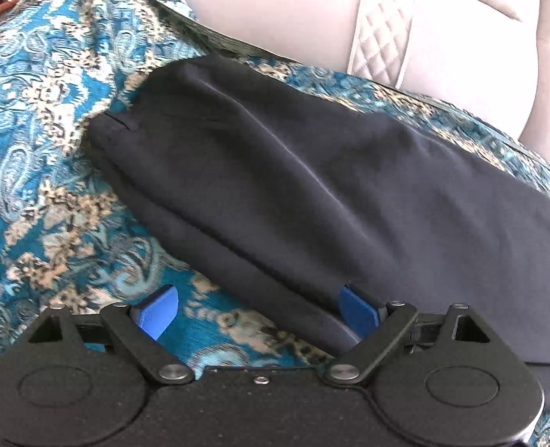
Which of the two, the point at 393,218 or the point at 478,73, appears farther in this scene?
the point at 478,73

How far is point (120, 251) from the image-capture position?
19.4cm

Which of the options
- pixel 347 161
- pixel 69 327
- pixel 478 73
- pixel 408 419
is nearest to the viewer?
pixel 408 419

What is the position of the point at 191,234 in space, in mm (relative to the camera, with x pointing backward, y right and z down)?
(-192, -57, 7)

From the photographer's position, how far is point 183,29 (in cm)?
37.9

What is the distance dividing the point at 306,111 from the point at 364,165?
7.2 centimetres

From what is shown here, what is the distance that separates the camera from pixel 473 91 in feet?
1.20

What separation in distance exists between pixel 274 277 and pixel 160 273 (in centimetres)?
8.1

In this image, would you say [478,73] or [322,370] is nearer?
[322,370]

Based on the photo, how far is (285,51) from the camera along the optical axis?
39.9cm

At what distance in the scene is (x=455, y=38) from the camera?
32.5 centimetres

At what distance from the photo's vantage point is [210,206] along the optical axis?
198 millimetres

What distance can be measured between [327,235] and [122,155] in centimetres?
19.1

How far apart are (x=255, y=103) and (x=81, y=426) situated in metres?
0.26

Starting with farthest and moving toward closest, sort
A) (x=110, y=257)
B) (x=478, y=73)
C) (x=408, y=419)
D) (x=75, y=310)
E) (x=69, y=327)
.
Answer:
(x=478, y=73) > (x=110, y=257) > (x=75, y=310) > (x=69, y=327) > (x=408, y=419)

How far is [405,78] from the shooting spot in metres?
0.38

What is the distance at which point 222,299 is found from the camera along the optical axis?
17.9 centimetres

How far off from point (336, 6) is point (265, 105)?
26.2 centimetres

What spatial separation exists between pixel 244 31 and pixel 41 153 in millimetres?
354

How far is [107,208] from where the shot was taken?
0.724 ft

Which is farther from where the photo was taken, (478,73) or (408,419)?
(478,73)

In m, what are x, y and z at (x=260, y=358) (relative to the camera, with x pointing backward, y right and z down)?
(-0.159, -0.008, 0.081)

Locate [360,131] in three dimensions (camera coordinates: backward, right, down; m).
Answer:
(-0.247, 0.079, -0.084)
